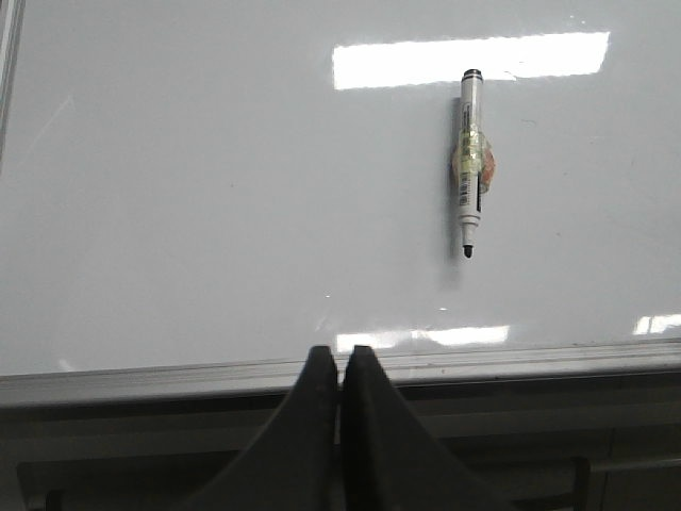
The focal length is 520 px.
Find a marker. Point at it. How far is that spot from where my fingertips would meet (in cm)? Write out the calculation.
Where the fingertips would meet: at (339, 383), depth ≈ 11.6 cm
Marker: at (471, 138), depth ≈ 35.4 cm
Ahead = object depth − fingertip depth = 35.4 − 11.6 = 23.8 cm
Right of the fingertips ≈ 8.8 cm
Down from the fingertips ≈ -9.7 cm
Straight-line distance = √(ahead² + right² + down²) = √(23.8² + 8.8² + (-9.7)²) = 27.2 cm
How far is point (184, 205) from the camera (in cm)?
35.3
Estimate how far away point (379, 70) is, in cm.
39.2
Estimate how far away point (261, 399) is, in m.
0.325
